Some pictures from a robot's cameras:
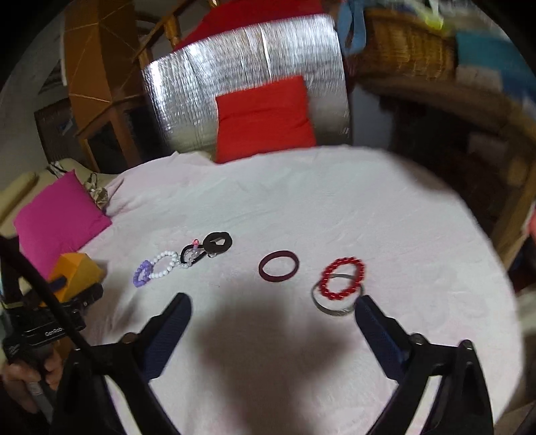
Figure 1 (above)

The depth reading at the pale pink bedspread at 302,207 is 14.1 in.
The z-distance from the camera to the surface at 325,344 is 7.1 in.
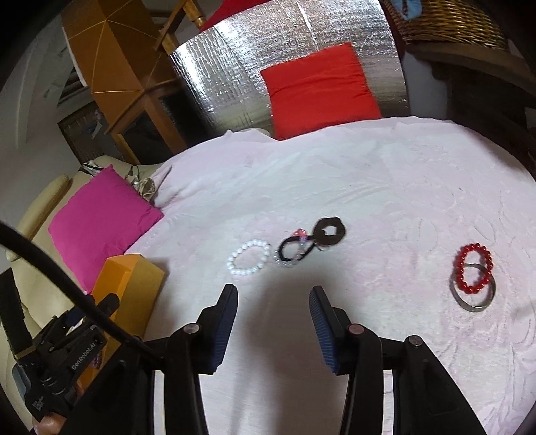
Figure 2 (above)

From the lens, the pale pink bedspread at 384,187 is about 10.8 in away.
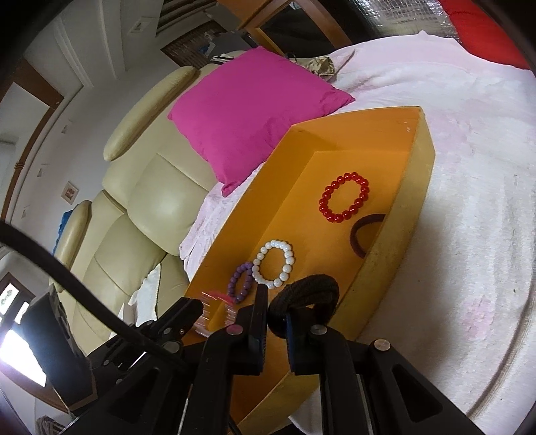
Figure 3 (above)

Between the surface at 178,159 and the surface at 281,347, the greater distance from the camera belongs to the surface at 178,159.
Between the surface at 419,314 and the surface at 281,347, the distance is 5.1 in.
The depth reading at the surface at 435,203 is 5.7 in.
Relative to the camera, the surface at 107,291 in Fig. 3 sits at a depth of 22.6 in.
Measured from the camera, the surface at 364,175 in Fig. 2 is 12.2 in away.
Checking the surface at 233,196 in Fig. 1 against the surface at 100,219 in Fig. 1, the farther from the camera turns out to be the surface at 100,219 in Fig. 1.
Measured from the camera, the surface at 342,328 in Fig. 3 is 4.6 in away.
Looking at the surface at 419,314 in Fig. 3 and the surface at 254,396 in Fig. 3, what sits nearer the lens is the surface at 419,314 in Fig. 3.
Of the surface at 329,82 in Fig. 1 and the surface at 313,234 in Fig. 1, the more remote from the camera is the surface at 329,82 in Fig. 1.
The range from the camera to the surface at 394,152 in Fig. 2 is 12.9 in.
